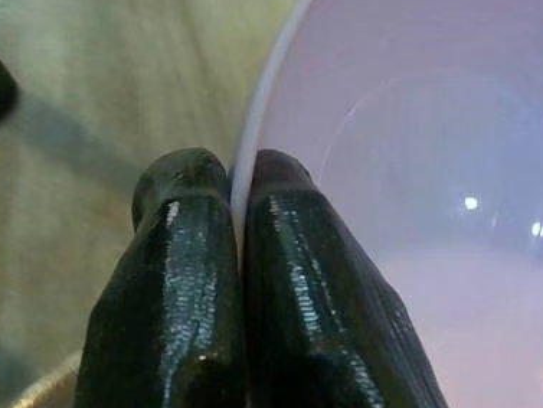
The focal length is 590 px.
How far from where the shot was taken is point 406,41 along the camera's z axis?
115 mm

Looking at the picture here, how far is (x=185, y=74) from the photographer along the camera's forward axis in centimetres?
24.5

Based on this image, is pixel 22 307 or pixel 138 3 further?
pixel 138 3

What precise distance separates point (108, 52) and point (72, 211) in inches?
3.26

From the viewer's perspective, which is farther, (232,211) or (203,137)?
(203,137)

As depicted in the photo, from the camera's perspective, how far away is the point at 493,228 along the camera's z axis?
139mm

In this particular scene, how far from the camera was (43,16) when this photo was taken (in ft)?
0.76

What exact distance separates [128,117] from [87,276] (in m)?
0.07

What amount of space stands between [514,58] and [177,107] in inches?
5.43

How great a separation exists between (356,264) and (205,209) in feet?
0.06

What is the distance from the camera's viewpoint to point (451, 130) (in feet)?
0.42

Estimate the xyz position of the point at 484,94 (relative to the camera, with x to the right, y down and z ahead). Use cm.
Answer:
(4.6, -2.4, 12.8)

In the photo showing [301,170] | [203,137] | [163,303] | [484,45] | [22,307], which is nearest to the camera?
[163,303]

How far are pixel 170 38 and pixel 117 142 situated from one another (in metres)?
0.07

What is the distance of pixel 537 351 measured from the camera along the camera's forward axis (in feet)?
0.47

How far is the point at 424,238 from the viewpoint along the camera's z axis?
13.1cm

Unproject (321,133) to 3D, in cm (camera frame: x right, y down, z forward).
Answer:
(0.9, -1.4, 11.3)

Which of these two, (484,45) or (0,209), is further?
(0,209)

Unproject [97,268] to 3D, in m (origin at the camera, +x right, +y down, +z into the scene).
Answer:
(-0.053, 0.020, 0.176)

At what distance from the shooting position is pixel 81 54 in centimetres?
22.7

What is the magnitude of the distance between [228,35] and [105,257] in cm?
13.9

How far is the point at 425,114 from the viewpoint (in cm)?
12.4

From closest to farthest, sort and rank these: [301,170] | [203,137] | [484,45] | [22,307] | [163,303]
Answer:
[163,303] → [301,170] → [484,45] → [22,307] → [203,137]
